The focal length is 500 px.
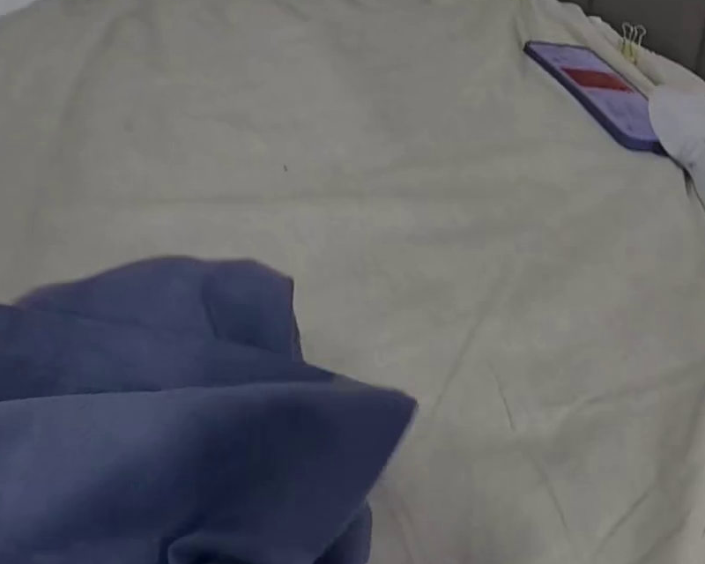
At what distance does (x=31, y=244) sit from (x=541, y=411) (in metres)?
0.241

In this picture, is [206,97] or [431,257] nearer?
[431,257]

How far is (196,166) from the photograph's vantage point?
267mm

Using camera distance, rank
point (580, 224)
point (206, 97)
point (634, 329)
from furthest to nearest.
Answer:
point (206, 97) > point (580, 224) > point (634, 329)

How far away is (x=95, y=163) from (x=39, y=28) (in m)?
0.472

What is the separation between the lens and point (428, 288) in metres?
0.210

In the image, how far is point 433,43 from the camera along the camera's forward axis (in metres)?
0.415

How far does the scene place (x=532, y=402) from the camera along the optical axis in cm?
17.5

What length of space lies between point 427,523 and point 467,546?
15mm

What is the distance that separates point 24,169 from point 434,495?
294 mm

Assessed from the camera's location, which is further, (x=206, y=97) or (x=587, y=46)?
(x=587, y=46)

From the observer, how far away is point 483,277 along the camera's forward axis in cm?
21.8

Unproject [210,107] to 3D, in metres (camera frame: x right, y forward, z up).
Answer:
(-0.088, 0.317, 0.119)

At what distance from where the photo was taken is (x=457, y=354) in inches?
7.37

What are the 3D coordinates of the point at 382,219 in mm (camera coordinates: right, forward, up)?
(15, 241, 29)

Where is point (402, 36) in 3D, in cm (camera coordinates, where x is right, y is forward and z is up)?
(5.5, 42.4, 21.7)

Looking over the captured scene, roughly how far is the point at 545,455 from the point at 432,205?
0.434 ft

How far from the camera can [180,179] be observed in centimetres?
25.7

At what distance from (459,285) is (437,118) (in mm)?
148

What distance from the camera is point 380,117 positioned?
1.021 feet

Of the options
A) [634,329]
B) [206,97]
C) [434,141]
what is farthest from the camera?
[206,97]

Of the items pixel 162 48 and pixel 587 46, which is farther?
pixel 587 46

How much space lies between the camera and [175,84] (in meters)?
0.348
